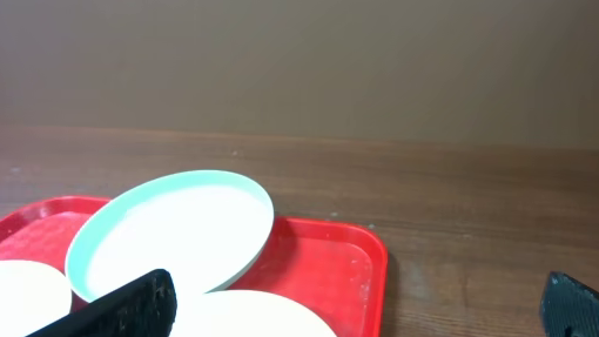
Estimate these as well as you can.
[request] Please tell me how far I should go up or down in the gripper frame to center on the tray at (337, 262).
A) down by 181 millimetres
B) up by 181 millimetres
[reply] A
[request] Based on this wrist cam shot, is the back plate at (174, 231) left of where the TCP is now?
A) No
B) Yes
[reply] B
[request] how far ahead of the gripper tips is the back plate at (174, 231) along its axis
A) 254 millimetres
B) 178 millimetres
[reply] A
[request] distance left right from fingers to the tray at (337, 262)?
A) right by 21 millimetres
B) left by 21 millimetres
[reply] B
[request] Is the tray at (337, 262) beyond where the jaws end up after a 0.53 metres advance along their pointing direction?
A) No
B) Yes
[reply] A
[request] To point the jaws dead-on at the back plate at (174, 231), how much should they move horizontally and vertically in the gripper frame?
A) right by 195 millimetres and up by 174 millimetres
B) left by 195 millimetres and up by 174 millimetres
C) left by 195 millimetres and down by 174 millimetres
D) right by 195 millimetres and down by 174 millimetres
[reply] C
